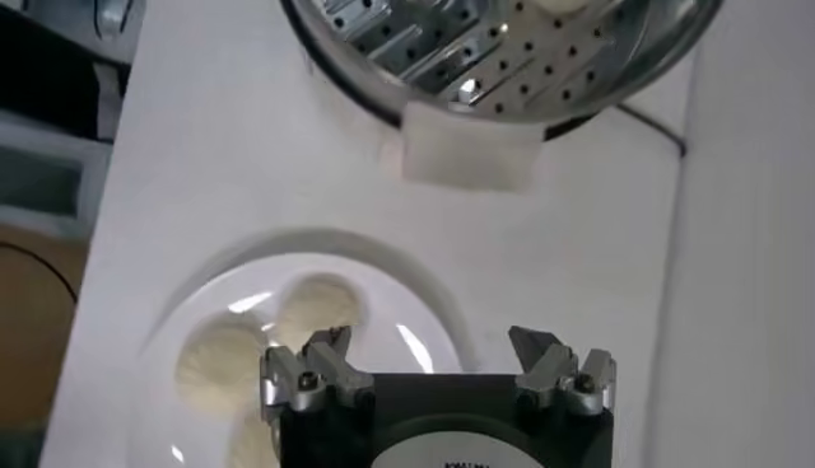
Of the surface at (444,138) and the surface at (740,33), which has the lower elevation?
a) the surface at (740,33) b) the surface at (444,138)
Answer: a
